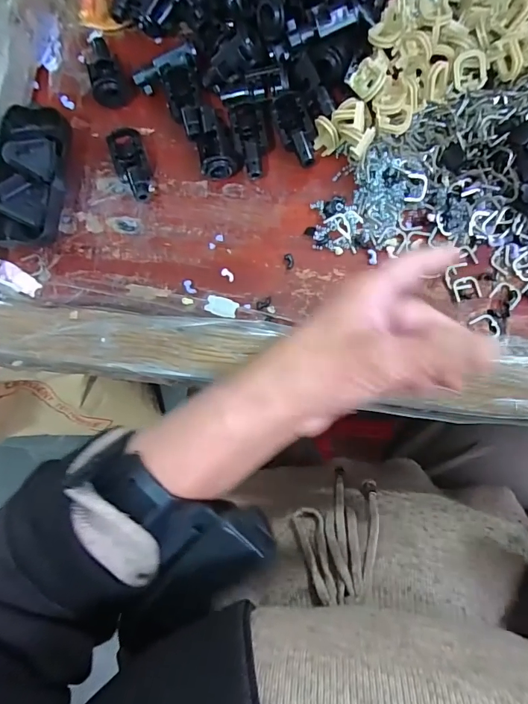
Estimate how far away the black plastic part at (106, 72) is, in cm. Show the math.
Endpoints: (98, 36), (115, 109)
Real size ~ 6.0 cm
Apparent size = sqrt((115 - 98)**2 + (109 - 36)**2) = 75 px
Focal length ~ 420 px
Depth = focal length * real size / apparent size = 420 * 6.0 / 75 = 33.6 cm
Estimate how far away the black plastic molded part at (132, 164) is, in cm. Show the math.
Endpoints: (119, 128), (144, 200)
Real size ~ 6.0 cm
Apparent size = sqrt((144 - 119)**2 + (200 - 128)**2) = 76 px
Depth = focal length * real size / apparent size = 420 * 6.0 / 76 = 33.2 cm
